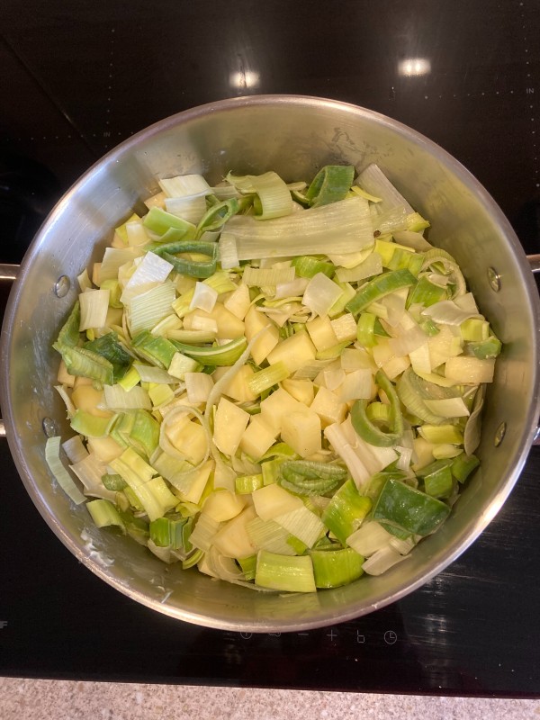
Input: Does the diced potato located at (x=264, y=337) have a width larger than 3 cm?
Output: no
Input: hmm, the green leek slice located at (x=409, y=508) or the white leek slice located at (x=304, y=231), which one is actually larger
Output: It's the white leek slice.
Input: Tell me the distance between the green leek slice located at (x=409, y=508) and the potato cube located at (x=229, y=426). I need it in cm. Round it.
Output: Looks like 10 cm.
